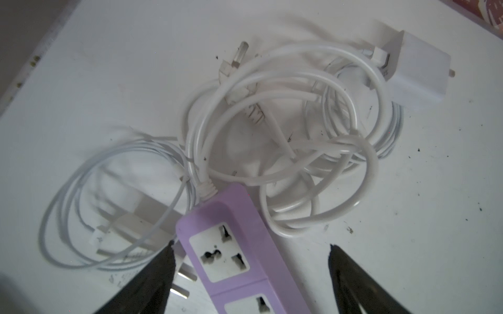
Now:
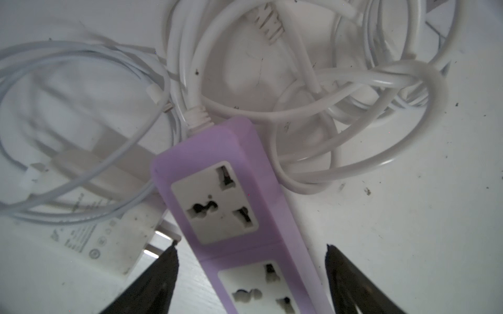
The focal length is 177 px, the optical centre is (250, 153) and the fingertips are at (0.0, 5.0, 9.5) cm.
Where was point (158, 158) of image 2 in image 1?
[181, 220]
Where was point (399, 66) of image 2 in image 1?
[347, 139]
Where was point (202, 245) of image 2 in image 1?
[211, 282]
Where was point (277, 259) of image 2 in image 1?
[265, 293]
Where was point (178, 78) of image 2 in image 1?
[192, 161]
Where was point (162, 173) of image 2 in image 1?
[183, 230]
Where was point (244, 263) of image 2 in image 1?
[242, 297]
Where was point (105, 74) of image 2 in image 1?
[144, 158]
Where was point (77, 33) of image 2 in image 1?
[127, 133]
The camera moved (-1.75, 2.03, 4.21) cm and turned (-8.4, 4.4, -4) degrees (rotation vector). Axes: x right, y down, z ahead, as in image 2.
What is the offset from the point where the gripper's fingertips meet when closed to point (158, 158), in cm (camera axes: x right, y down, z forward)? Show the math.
In image 1: (181, 220)
Lens distortion: small, but non-square pixels can throw off triangulation
Depth by eye ≈ 8.1 cm
Right of the camera = (x − centre x) × depth / focal length = (158 − 250) × 8.1 / 177 = -4.2 cm
Down from the camera = (y − centre y) × depth / focal length = (158 − 153) × 8.1 / 177 = 0.2 cm
Offset = (right, down, depth) − fingertips = (-4.2, 0.2, 8.1) − (0.0, 5.0, 9.5) = (-4.2, -4.8, -1.4) cm
Is that point where the fingertips would close? no
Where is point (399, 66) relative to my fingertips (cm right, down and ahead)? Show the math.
In image 1: (347, 139)
Lens distortion: small
With the camera's turn undone = (347, 139) rotated by (8.4, -4.4, 4) degrees = (333, 120)
Parallax in x = 333 − 399 = -66 px
Pixels from centre = 333 − 250 = 83 px
Depth = (focal length × move right − pixels from centre × move ahead) / parallax = (177 × (-1.75) − 83 × 4.21) / (-66) = (-309.75 − 349.43) / (-66) = -659.18 / (-66) = 10.0 cm
Right of the camera ≈ 8.4 cm
Down from the camera ≈ -4.6 cm
Offset = (right, down, depth) − fingertips = (8.4, -4.6, 10.0) − (0.0, 5.0, 9.5) = (8.4, -9.6, 0.5) cm
Is that point where the fingertips would close? no
